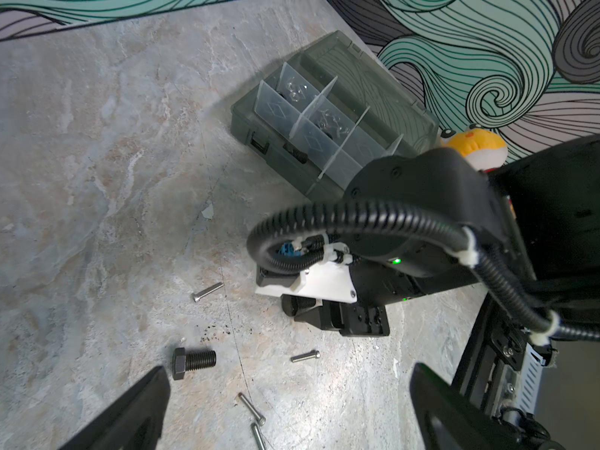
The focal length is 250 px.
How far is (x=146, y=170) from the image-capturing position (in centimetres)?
31.1

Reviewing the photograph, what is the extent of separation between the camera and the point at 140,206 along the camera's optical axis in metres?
0.294

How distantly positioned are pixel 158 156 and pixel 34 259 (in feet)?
0.535

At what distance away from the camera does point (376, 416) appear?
31.1 centimetres

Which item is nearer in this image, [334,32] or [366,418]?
[366,418]

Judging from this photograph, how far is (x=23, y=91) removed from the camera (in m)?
0.290

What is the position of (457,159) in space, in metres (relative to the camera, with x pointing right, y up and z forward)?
(0.076, 0.030, 0.126)

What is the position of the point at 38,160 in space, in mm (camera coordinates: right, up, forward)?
(-290, 67, 270)

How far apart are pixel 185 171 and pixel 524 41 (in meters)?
0.671

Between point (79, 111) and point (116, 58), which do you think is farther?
point (116, 58)

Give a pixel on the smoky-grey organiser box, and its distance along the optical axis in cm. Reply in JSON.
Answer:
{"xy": [248, 120], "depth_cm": 34.7}

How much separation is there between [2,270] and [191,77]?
1.057ft

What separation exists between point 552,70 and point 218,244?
2.271 ft

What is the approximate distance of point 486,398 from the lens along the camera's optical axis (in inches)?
15.08

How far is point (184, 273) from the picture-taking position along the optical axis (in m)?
0.286

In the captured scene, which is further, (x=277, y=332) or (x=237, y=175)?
(x=237, y=175)

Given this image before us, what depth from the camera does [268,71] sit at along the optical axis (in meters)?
0.462

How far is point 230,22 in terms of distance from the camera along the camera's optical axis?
472mm
